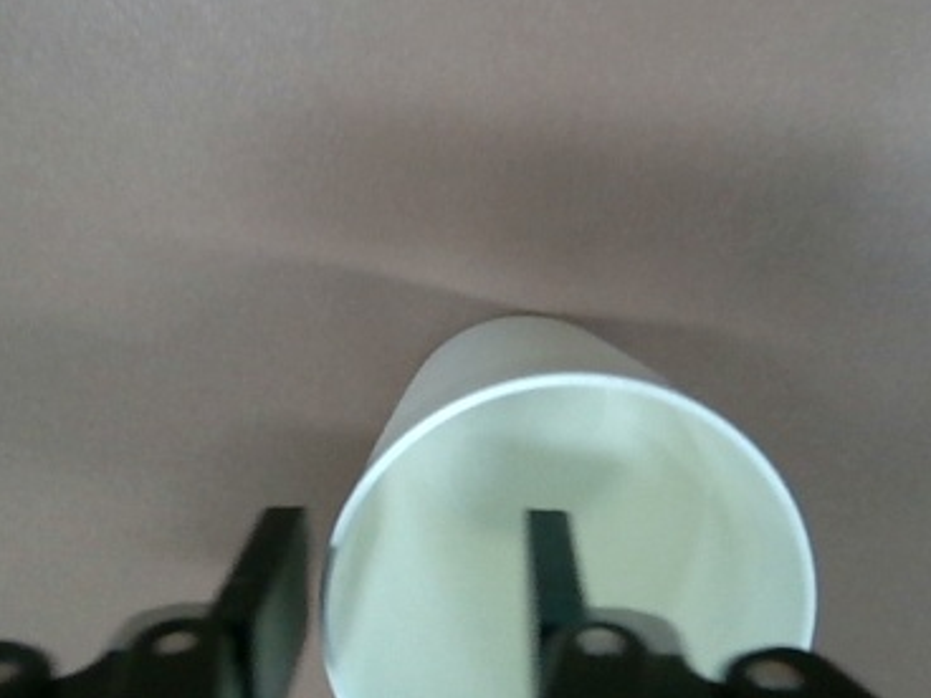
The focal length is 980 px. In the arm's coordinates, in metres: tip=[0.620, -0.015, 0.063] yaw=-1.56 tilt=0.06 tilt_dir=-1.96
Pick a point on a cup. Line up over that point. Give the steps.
Cup: at (524, 413)
Going straight down, the gripper lands at: (414, 486)
Gap right in the image: about 0.026 m
Gap up in the image: about 0.012 m
Image right, in the arm's axes = (cos(yaw), sin(yaw)) = (cos(-1.56), sin(-1.56)) = (0.011, -1.000)
Image up, in the arm's axes = (-sin(yaw), cos(yaw)) = (1.000, 0.011)
Move = gap right * image right + gap up * image up = 0.026 * (0.011, -1.000) + 0.012 * (1.000, 0.011) = (0.012, -0.026) m
New position = tip + move = (0.620, -0.015) + (0.012, -0.026) = (0.632, -0.041) m
Length of the move = sqrt(0.012^2 + (-0.026)^2) = 0.029 m
Lined up before moving (within 0.02 m)? 0.029 >= 0.02, so no
